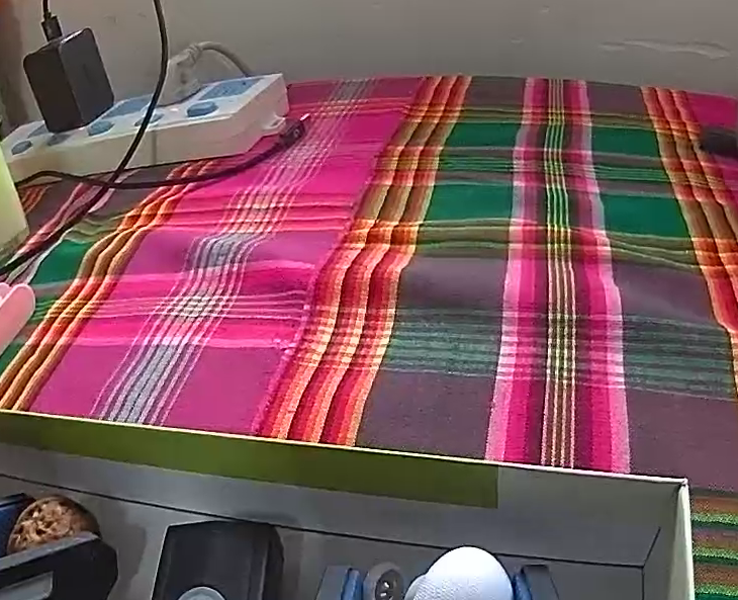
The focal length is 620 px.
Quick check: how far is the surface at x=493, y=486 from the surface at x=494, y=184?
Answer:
Best guess: 18.7 cm.
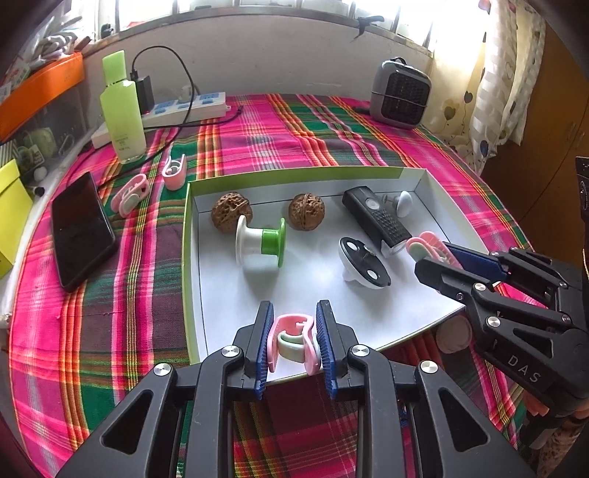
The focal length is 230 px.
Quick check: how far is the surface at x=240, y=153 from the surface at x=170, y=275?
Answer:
Best guess: 16.4 cm.
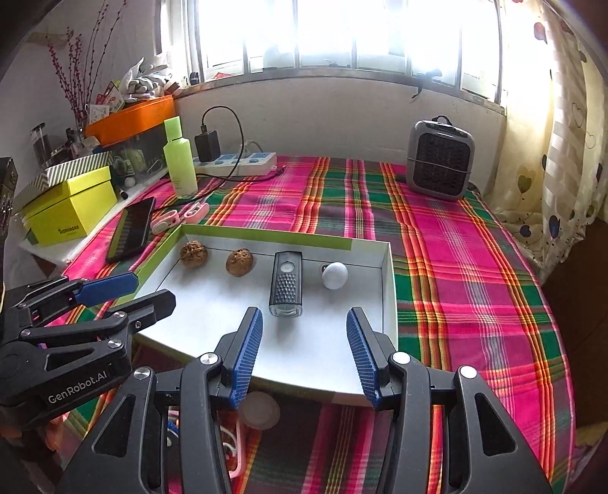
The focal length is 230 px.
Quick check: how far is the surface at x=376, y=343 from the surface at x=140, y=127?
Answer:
Best guess: 63.2 cm.
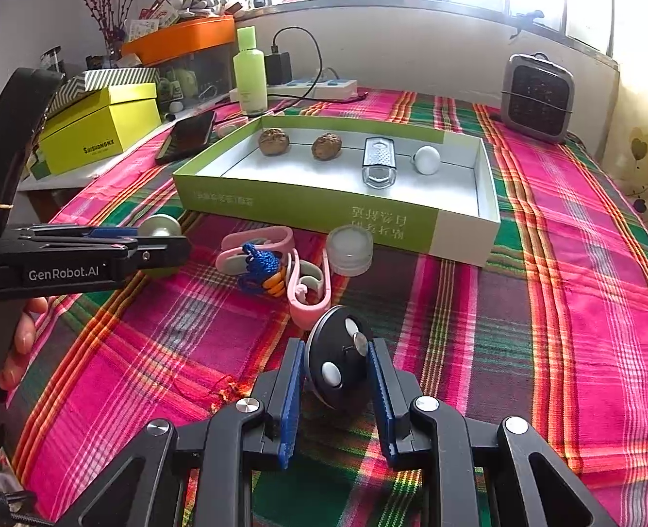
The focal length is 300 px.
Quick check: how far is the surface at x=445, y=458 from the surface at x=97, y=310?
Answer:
Best guess: 22.2 cm.
